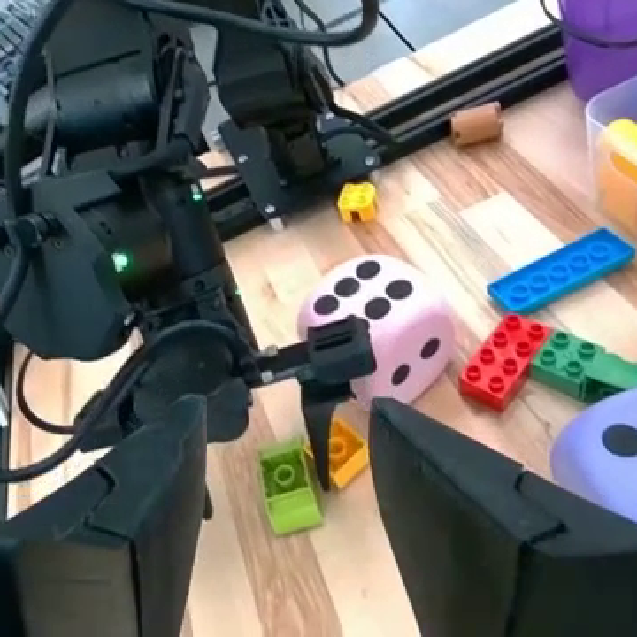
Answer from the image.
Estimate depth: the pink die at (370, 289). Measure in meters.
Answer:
About 0.369 meters.
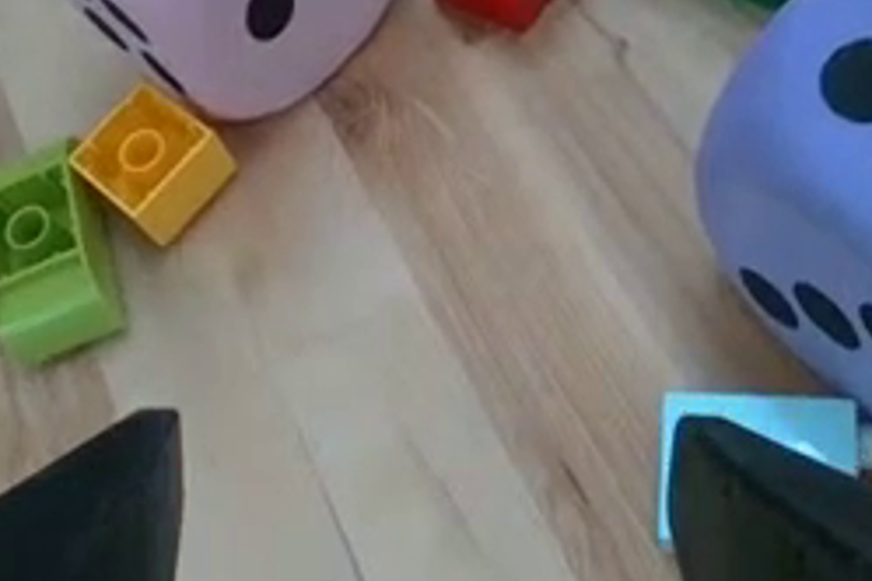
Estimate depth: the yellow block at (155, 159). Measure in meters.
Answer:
About 0.318 meters.
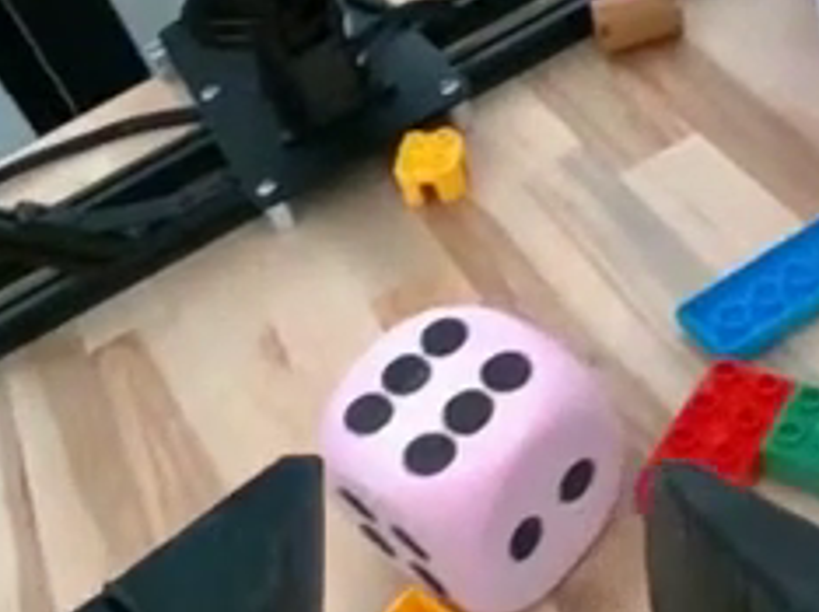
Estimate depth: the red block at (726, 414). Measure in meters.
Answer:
About 0.408 meters.
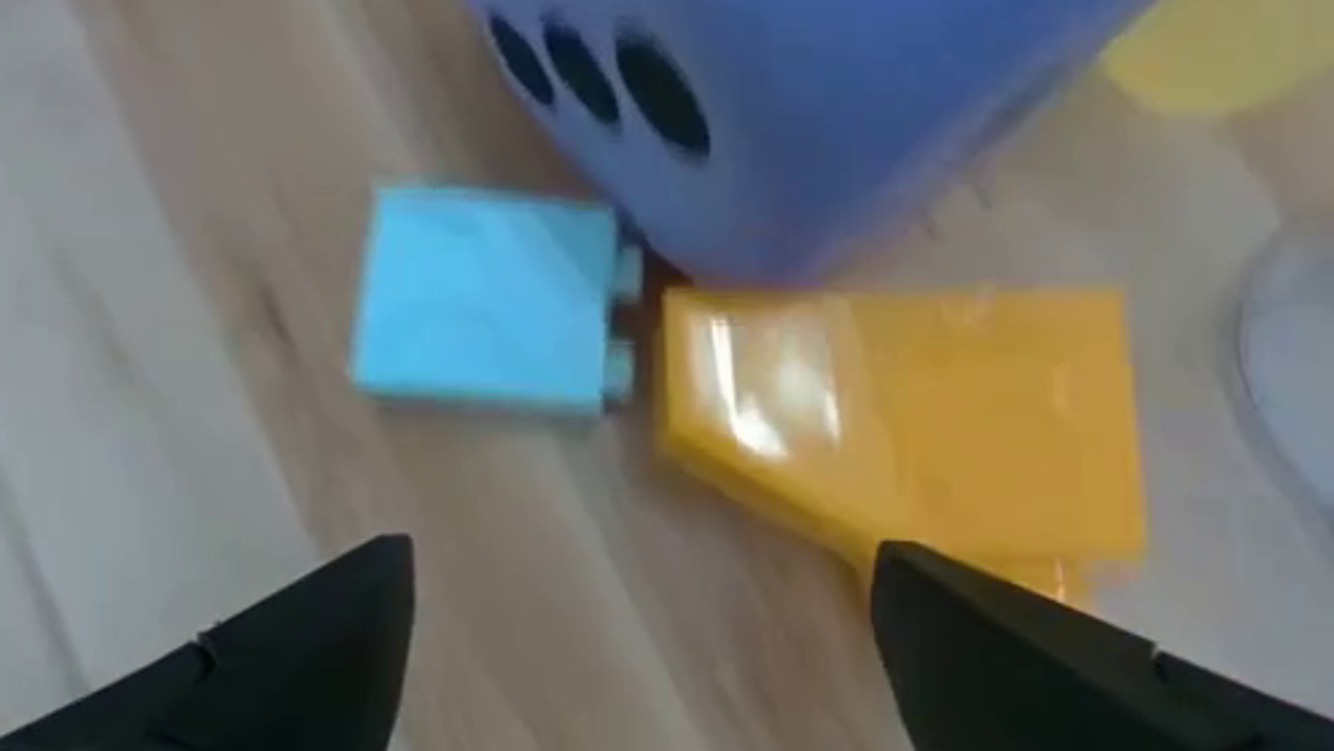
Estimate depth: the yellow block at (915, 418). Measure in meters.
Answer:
About 0.117 meters.
